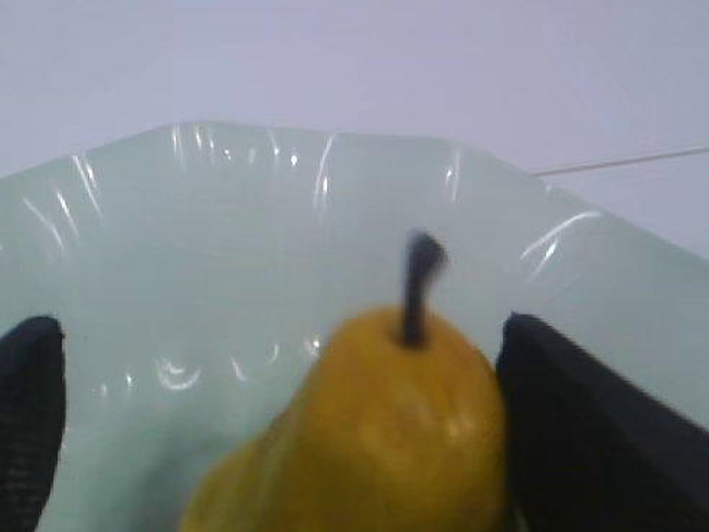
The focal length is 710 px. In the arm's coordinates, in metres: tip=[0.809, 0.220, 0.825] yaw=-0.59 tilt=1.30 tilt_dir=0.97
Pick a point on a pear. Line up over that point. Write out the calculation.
Pear: at (381, 449)
Where the gripper would land: below the picture
Error right in the picture ≈ 0.010 m
Error up in the picture ≈ -0.028 m (measured parallel to the ground, though from here the point appears above the landing spot)
Picture right, in the arm's axes = (cos(yaw), sin(yaw)) = (cos(-0.59), sin(-0.59)) = (0.831, -0.556)
Picture up, in the arm's axes = (-sin(yaw), cos(yaw)) = (0.556, 0.831)
Move = error right * picture right + error up * picture up = 0.010 * (0.831, -0.556) + (-0.028) * (0.556, 0.831) = (-0.007, -0.029) m
Target = tip + move = (0.809, 0.220) + (-0.007, -0.029) = (0.802, 0.191) m
Length of the move = sqrt((-0.007)^2 + (-0.029)^2) = 0.030 m
Lined up before moving (within 0.02 m)? 0.030 >= 0.02, so no
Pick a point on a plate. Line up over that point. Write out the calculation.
Plate: at (180, 232)
Where the gripper would land: below the picture
Error right in the picture ≈ -0.024 m
Error up in the picture ≈ 0.065 m
Picture right, in the arm's axes = (cos(yaw), sin(yaw)) = (cos(-0.59), sin(-0.59)) = (0.831, -0.556)
Picture up, in the arm's axes = (-sin(yaw), cos(yaw)) = (0.556, 0.831)
Move = error right * picture right + error up * picture up = -0.024 * (0.831, -0.556) + 0.065 * (0.556, 0.831) = (0.016, 0.067) m
Target = tip + move = (0.809, 0.220) + (0.016, 0.067) = (0.825, 0.287) m
Length of the move = sqrt(0.016^2 + 0.067^2) = 0.069 m
Lined up before moving (within 0.02 m)? 0.069 >= 0.02, so no
